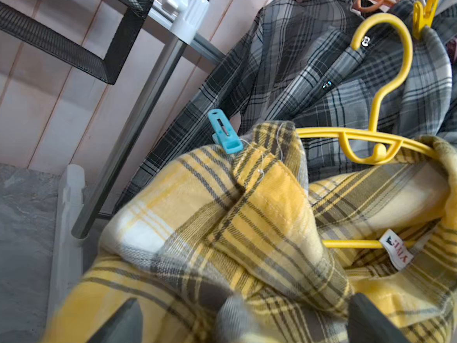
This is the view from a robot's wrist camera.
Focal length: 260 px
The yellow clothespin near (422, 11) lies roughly 37.8 cm from the fingertips.
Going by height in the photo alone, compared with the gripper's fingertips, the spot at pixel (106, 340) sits lower.
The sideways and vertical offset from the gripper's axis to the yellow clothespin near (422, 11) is 21.6 cm to the right and 9.1 cm up.
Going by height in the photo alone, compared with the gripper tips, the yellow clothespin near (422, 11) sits higher.
